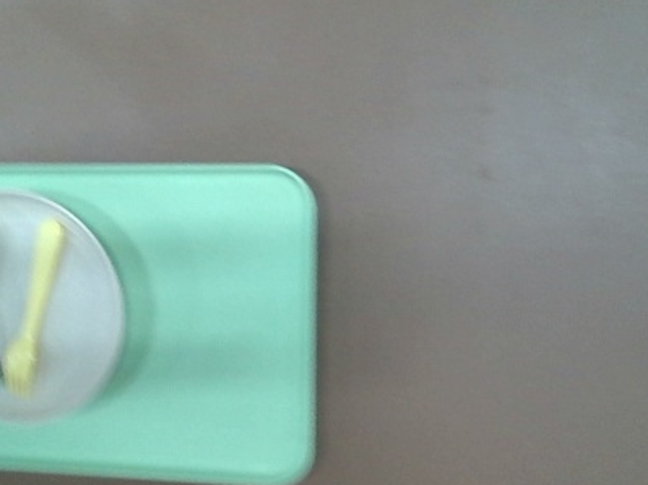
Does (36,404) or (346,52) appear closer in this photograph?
(346,52)

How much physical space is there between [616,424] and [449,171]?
9.46 inches

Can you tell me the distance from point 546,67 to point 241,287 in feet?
0.946

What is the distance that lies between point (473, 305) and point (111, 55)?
35.2 centimetres

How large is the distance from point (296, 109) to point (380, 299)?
0.538 ft

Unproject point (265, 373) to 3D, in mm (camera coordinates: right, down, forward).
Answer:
(-48, 109, 514)

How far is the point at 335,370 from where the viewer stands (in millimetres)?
512

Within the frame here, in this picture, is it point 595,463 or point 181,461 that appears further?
point 181,461

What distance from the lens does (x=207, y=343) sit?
0.518 meters

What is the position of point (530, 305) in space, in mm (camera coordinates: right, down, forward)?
(161, 50, 491)

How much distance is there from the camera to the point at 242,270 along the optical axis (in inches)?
20.12

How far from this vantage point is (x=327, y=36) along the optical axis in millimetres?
495

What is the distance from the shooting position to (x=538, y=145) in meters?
0.483

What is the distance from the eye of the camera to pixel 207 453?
52.5 cm

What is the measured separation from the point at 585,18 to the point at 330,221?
23.9 cm

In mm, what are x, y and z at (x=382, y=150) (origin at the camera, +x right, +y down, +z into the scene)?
(45, -71, 496)

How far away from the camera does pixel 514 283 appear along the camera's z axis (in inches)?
19.36

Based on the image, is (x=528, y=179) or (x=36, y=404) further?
(x=36, y=404)

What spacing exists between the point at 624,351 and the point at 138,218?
0.401m

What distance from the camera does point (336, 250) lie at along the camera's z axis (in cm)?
50.5

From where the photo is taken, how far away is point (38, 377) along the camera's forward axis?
53.2 cm
